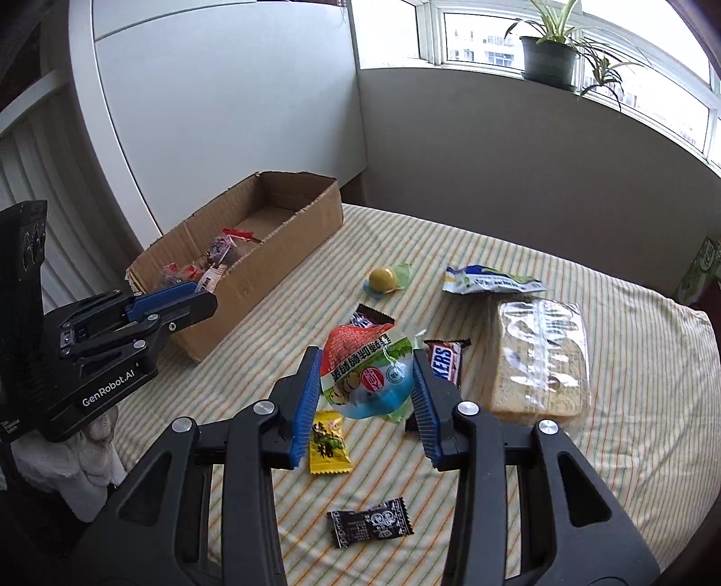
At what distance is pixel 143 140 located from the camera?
25.8 cm

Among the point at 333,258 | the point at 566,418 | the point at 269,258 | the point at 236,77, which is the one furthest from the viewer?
the point at 236,77

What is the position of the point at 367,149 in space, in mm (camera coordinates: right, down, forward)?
(18, -403, 762)

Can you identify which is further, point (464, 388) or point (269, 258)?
point (269, 258)

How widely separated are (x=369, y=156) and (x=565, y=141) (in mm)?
558

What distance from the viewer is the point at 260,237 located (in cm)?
35.4

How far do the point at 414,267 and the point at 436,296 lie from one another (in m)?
0.05

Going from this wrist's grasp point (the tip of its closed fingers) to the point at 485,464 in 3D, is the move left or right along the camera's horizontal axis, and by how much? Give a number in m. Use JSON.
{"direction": "right", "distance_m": 0.028}

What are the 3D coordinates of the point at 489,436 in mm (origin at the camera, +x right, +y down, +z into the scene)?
(34, 40, 60)

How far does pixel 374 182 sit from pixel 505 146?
0.42m

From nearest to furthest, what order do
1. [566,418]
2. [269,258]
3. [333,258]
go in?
[566,418]
[269,258]
[333,258]

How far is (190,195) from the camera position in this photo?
1.204ft

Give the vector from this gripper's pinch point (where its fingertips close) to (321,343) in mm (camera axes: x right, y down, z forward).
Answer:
(-36, 14, 108)

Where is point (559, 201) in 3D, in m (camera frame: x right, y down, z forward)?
(0.508, -0.215, 0.558)

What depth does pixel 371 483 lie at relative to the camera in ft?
0.49

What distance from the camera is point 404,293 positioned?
0.876 ft

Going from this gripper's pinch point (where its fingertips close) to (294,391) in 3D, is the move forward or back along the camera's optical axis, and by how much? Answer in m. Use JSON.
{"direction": "back", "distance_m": 0.046}

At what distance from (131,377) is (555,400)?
23.9cm

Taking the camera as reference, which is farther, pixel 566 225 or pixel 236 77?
pixel 566 225

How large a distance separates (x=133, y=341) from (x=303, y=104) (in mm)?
579

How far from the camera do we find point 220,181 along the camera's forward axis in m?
0.41

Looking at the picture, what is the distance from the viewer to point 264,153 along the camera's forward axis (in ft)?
1.54

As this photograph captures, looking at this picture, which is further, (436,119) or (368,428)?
(436,119)

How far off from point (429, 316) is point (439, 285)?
40 millimetres

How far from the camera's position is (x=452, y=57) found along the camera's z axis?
38.33 inches

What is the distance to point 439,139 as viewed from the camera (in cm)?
63.4

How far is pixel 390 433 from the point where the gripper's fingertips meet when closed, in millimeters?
84
